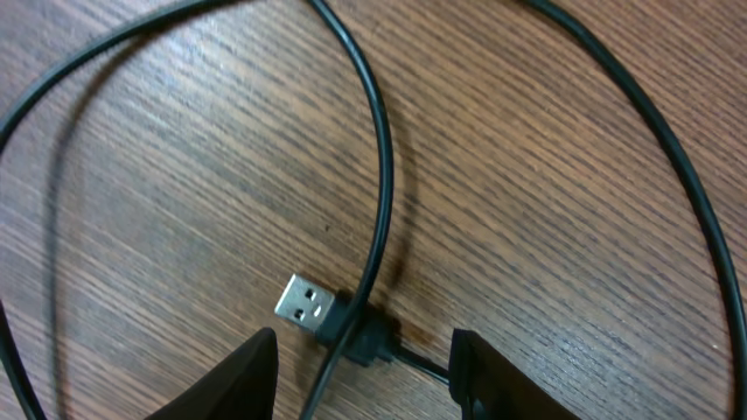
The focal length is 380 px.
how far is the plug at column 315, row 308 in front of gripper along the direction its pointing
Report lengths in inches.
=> 0.5 in
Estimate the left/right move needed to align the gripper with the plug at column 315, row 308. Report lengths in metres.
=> 0.015 m to the left
